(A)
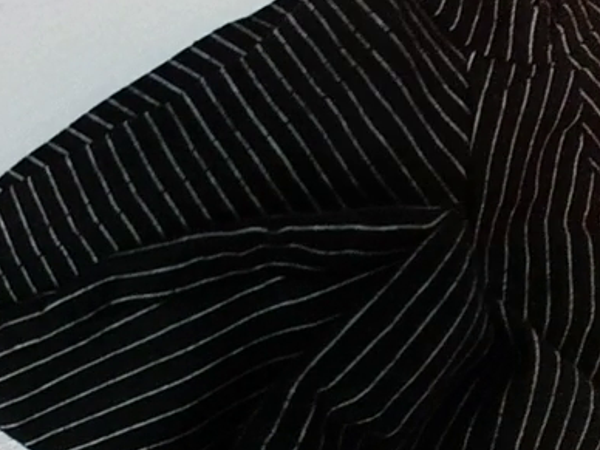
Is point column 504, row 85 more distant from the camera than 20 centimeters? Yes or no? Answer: No.
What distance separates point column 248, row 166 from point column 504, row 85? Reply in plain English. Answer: Just about 5.8 centimeters.
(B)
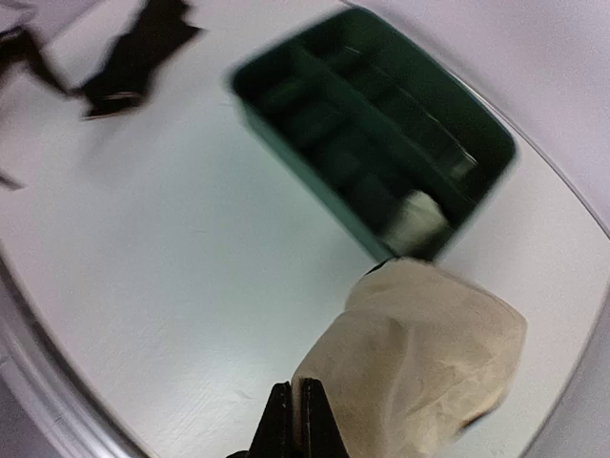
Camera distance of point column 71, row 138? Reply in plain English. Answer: Looks like 42.6 centimeters.
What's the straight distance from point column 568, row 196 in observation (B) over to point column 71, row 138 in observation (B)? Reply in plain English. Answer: Looks like 82.3 centimeters.
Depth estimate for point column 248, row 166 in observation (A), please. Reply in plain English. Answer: Approximately 10.9 centimeters.
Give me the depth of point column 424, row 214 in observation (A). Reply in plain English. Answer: Somewhere near 10.3 centimeters.
